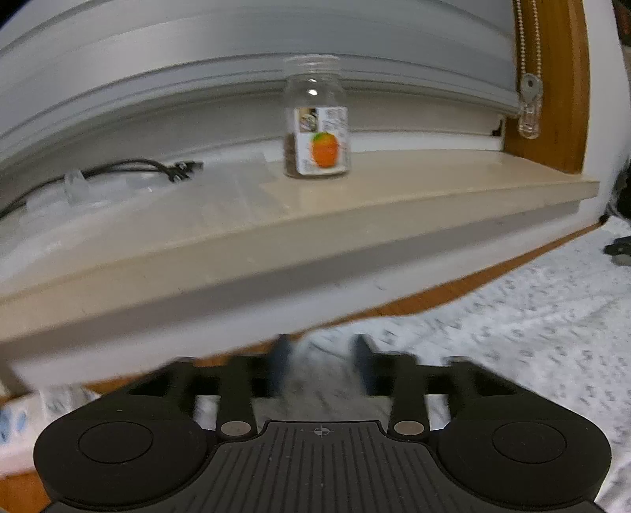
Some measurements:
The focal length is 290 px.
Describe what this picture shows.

A black gripper points toward a pale window ledge that holds a small clear jar and a dark cable, with a blind above and white patterned fabric below.

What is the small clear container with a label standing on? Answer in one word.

Windowsill

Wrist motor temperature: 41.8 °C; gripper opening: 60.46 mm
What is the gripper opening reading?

The gripper opening reads 60.46 mm.

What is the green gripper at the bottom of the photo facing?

The gripper is black, not green, and it faces a window ledge.

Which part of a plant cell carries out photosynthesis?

The chloroplast

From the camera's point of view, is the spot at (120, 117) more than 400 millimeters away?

nope

